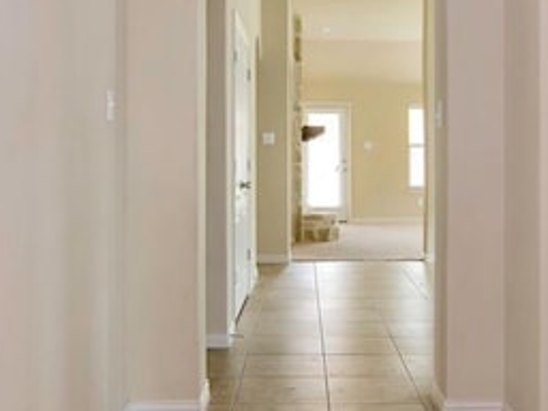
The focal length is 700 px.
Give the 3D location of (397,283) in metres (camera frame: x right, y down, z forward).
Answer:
(1.16, 0.73, 6.50)

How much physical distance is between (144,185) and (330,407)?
129cm

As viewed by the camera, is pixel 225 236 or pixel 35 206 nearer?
pixel 35 206

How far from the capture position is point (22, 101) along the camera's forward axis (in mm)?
1857

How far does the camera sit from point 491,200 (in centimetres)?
289

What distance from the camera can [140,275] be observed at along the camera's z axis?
9.87 ft

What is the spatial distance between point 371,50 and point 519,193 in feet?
33.5

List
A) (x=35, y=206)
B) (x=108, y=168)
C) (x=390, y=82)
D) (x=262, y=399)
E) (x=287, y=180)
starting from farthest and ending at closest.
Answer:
(x=390, y=82)
(x=287, y=180)
(x=262, y=399)
(x=108, y=168)
(x=35, y=206)

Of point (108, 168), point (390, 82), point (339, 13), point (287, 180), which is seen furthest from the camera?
point (390, 82)

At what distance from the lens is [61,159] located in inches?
85.6

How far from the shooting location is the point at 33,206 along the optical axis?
6.37 ft

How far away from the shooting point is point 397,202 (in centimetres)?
1354

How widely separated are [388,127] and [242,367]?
10.1 meters

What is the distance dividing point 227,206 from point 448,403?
193 cm

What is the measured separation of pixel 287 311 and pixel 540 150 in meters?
3.13

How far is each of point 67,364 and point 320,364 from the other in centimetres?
188

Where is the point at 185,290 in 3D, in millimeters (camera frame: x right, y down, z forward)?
(-371, 358, 3020)

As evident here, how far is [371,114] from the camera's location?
13.3 m

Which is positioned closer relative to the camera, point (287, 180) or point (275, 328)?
point (275, 328)

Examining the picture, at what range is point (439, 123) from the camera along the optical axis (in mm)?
3079

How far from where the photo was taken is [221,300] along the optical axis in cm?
434

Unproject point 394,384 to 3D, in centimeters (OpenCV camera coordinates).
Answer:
(61, 89, 348)

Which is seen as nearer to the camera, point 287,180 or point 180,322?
point 180,322
